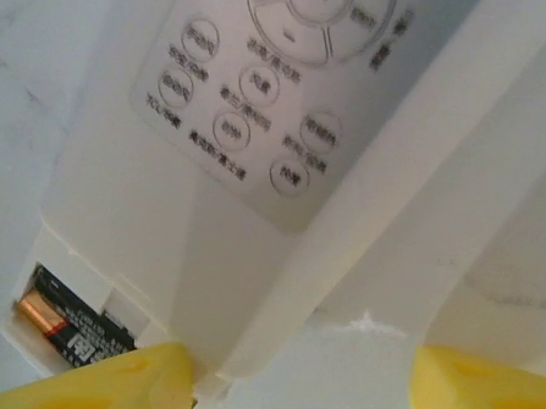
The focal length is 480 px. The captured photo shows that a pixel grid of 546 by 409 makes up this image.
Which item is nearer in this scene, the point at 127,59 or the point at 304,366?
the point at 127,59

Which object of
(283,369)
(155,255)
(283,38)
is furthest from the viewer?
(283,369)

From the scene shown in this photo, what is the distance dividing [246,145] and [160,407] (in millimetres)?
43

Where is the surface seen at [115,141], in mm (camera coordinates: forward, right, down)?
(82, -26, -11)

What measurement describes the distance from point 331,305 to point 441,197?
0.031m

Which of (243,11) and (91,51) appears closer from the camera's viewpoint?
(243,11)

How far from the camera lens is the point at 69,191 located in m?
0.090

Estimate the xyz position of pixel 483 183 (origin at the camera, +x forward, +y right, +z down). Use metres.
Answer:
(0.078, 0.035, -0.003)

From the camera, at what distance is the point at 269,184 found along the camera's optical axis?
7.3cm

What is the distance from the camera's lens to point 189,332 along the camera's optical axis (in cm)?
8.9

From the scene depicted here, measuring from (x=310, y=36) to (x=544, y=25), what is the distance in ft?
0.102

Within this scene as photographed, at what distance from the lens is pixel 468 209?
80 millimetres

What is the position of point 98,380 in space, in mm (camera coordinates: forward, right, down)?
(76, -27, 27)

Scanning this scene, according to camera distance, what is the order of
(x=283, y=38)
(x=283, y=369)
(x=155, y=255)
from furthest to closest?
(x=283, y=369) → (x=155, y=255) → (x=283, y=38)

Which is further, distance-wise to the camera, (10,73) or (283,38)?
(10,73)

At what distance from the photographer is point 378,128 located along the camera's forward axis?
64 millimetres

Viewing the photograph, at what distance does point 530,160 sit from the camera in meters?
0.074

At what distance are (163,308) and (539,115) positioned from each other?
0.072 m

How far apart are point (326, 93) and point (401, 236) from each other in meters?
0.034

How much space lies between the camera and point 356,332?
9.6cm

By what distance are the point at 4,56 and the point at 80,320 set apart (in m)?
0.060

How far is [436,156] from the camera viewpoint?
0.067m

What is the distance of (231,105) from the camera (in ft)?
0.233
